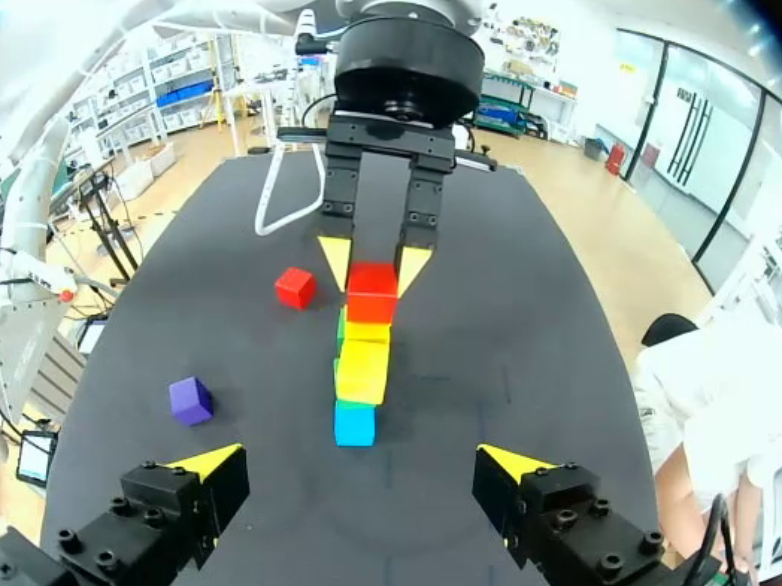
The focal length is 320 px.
Question: What gripper opening do I need for the yellow cube at <364, 358>?
Answer: Approximately 3.1 cm.

Question: What's the minimum gripper opening that fits around the red cube at <297, 284>?
Answer: It's about 4.2 cm across.

Question: whats closer to the camera the red cube at <297, 284> or the yellow cube at <364, 358>
Answer: Closer: the yellow cube

